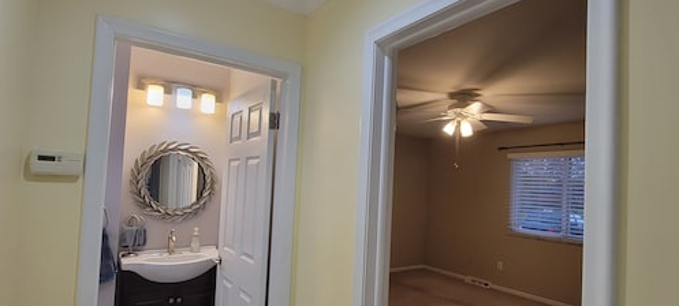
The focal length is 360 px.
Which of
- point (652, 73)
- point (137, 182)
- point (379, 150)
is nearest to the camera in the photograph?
point (652, 73)

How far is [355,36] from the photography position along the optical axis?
1.60m

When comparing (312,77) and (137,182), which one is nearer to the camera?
(312,77)

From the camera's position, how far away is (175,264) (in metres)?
2.59

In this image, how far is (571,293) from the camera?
4.49 m

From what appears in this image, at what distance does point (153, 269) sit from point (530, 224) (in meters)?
4.84

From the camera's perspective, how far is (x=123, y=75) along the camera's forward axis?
2.34m

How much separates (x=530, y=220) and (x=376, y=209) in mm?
4628

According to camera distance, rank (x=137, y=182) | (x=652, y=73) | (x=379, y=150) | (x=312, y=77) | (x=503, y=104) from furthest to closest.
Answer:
(x=503, y=104) → (x=137, y=182) → (x=312, y=77) → (x=379, y=150) → (x=652, y=73)

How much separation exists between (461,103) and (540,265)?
2923 millimetres

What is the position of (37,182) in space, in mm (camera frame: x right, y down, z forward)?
(-1107, 110, 1385)

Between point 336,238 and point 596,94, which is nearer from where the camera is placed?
point 596,94

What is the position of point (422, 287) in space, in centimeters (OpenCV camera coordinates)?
(128, 205, 536)

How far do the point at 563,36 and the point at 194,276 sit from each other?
9.68ft

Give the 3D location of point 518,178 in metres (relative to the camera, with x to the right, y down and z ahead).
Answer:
(2.70, 0.38, 5.28)

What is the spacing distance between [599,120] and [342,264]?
1.10 metres

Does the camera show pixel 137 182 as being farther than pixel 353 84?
Yes

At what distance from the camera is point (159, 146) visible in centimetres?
313

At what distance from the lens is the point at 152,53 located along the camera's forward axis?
114 inches

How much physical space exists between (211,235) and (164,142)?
91 centimetres

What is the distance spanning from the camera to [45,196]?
1.40 meters

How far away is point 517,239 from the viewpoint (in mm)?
5221

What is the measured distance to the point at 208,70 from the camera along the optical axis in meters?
3.11
